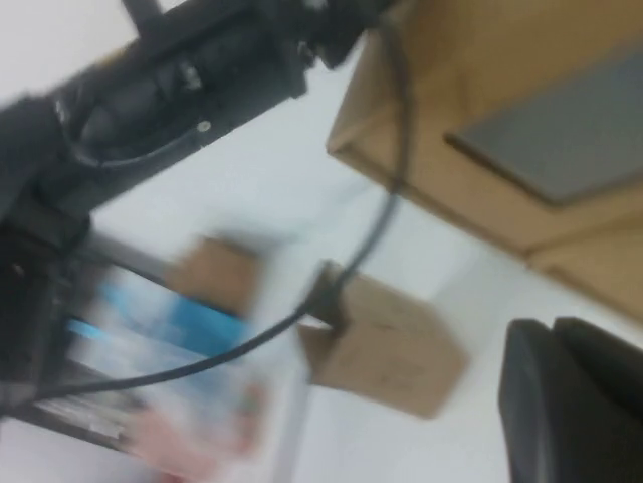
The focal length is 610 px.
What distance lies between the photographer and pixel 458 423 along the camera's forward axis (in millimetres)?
607

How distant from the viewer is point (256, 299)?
4.702 ft

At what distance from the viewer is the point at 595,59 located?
20.7 cm

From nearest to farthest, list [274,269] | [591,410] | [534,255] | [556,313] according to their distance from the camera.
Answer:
[591,410]
[534,255]
[556,313]
[274,269]

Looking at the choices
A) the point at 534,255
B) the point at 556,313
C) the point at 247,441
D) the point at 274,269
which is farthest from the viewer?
the point at 274,269

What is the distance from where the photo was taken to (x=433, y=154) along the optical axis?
0.288 m

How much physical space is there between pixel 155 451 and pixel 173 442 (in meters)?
0.039

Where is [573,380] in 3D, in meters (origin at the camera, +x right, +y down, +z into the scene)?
(0.037, 0.019, 0.087)

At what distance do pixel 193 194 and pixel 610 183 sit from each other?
1.144 metres

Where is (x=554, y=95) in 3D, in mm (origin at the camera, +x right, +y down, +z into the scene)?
(90, -57, 230)

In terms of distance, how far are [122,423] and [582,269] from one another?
993mm

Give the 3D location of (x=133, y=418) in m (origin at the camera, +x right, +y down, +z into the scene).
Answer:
(-0.337, 0.318, 1.143)

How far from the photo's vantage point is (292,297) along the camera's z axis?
49.24 inches

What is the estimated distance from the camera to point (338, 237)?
1152 millimetres

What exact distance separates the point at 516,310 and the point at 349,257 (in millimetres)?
489

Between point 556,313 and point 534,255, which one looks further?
point 556,313

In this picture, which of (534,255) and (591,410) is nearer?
(591,410)

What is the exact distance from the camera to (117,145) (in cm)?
28.6

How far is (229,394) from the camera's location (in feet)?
3.593

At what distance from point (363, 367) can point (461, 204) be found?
29.7cm

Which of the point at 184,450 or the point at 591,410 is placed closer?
the point at 591,410

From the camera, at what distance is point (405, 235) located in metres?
0.887

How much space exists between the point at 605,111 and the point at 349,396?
0.659 metres
